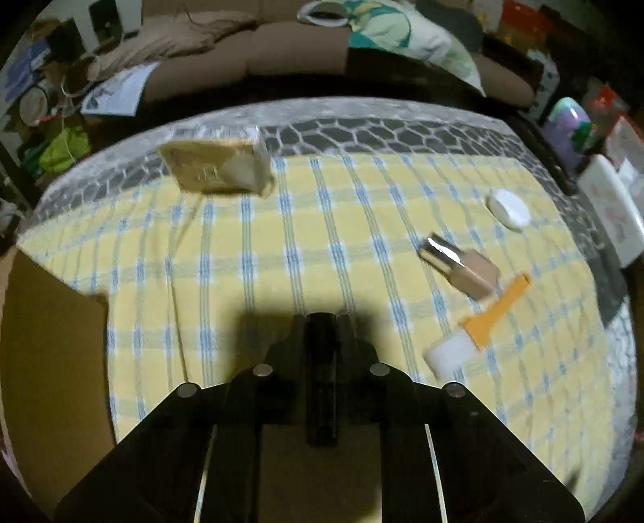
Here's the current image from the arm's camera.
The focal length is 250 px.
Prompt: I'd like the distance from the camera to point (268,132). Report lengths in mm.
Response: About 223 millimetres.

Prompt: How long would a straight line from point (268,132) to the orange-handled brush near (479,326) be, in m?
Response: approx 0.249 metres

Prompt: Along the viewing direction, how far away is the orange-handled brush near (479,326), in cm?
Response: That's 13.6 centimetres.

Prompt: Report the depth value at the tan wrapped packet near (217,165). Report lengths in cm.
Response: Looks like 14.9 centimetres.

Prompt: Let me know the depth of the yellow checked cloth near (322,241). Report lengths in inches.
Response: I'd estimate 6.4 inches.

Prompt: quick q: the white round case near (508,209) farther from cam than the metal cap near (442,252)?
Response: yes

